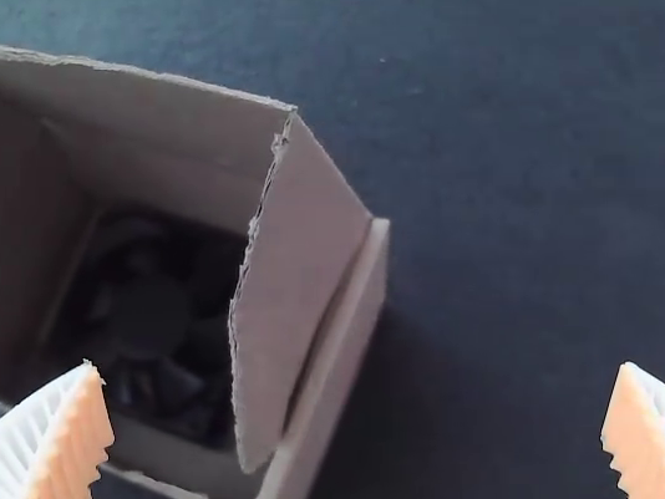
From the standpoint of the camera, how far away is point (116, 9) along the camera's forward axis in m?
0.442

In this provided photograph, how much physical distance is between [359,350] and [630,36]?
293 millimetres

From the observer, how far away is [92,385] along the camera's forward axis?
12.5cm

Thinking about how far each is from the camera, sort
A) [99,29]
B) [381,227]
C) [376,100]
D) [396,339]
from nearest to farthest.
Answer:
[381,227] → [396,339] → [376,100] → [99,29]

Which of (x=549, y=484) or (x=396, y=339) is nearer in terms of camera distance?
(x=549, y=484)

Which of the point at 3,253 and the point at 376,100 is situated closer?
the point at 3,253

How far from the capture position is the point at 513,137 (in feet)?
1.229

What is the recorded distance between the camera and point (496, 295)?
13.19 inches

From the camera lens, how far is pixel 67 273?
350 millimetres

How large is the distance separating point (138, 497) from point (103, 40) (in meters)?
0.300

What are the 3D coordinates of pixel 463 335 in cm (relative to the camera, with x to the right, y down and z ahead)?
(6.4, 4.1, 32.7)

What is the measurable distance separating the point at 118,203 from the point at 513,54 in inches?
9.94

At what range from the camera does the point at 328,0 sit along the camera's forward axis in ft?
1.408

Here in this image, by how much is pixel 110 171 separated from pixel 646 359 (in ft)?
0.932

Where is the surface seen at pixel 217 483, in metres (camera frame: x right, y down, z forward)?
(-0.054, 0.109, 0.301)

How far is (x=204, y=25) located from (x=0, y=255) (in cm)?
21.5

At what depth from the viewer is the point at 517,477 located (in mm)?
295

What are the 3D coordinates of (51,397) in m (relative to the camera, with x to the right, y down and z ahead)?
(-0.053, 0.027, 0.117)

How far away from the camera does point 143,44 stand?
423 mm

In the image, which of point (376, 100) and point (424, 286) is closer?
point (424, 286)

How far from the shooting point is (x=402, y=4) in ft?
1.394

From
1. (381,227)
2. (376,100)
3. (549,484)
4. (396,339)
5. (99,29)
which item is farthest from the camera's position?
(99,29)

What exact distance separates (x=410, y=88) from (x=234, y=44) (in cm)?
11.6
